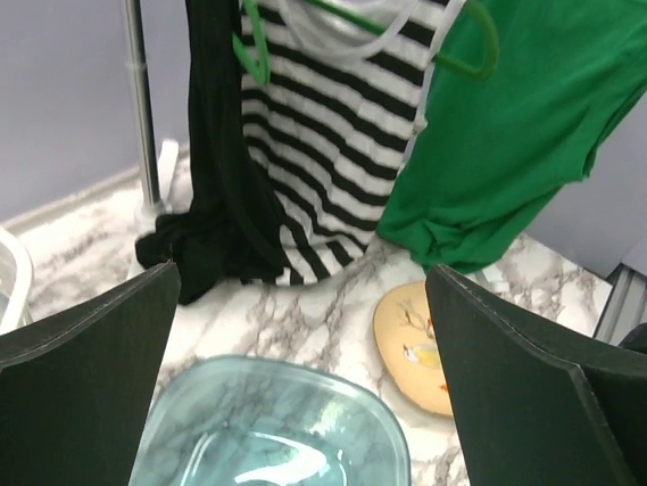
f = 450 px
Which side edge of the image, right or left, would the fabric at [224, 238] reach first if pushed sideways along the shortest route out? Return JSON.
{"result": "left"}
Which way should the camera turn, right or left, for the green cloth at [588, 24] to leave the frame before whatever is at the centre of the current view does? Return JSON.
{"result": "left"}
